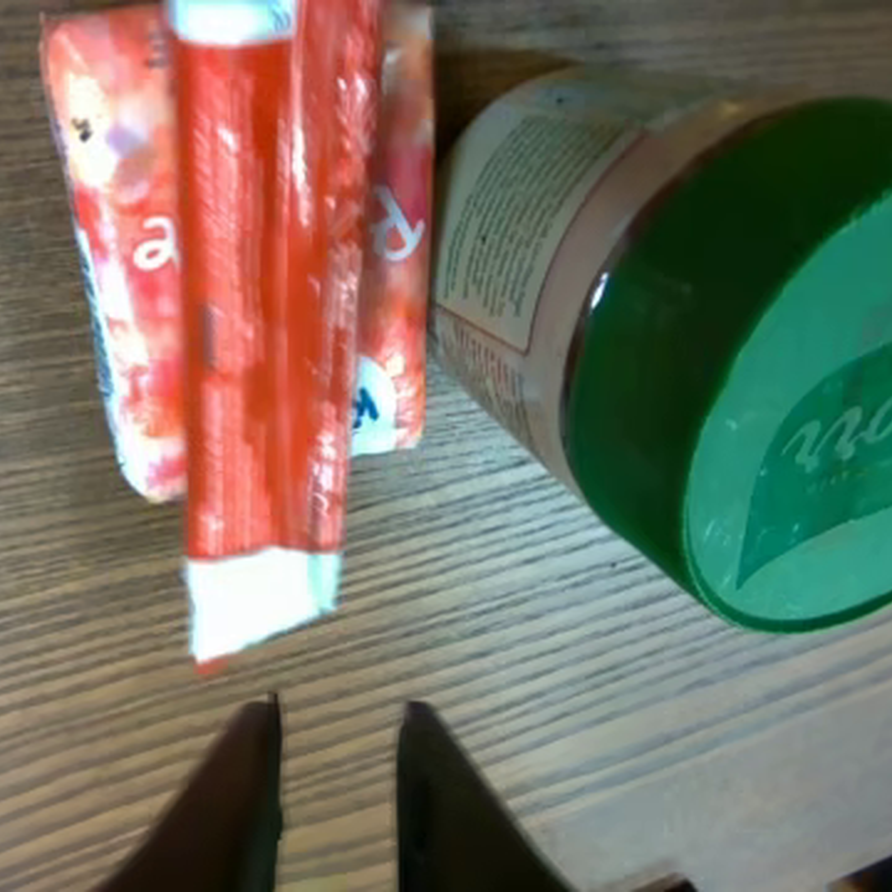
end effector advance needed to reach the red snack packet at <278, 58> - 3.4 cm
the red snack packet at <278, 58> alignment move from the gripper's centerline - left: 0.7 cm, then up: 7.3 cm
